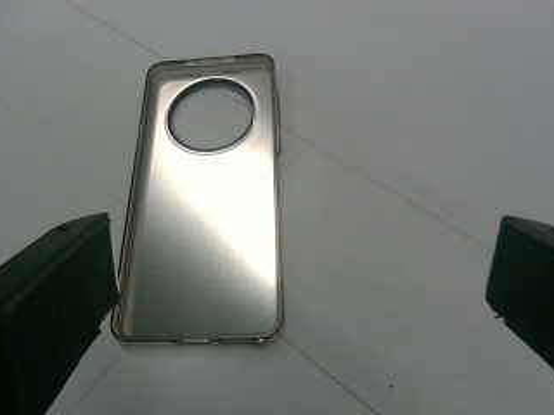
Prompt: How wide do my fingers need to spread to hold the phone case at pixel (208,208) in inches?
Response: It's about 3.2 inches across.

